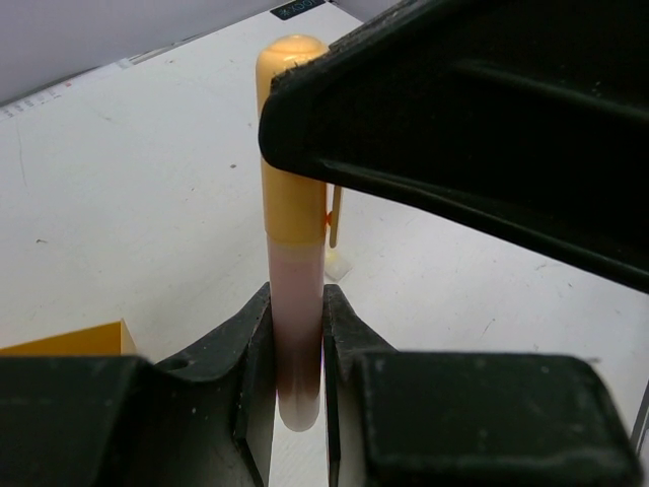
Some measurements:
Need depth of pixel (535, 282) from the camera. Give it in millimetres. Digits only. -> 440
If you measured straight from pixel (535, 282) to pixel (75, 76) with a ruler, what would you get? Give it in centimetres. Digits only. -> 61.9
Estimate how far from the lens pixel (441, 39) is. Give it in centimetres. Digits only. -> 6.1
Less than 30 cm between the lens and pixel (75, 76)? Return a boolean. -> False
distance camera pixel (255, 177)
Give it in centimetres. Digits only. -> 45.6
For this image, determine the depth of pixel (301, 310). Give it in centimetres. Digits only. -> 10.6
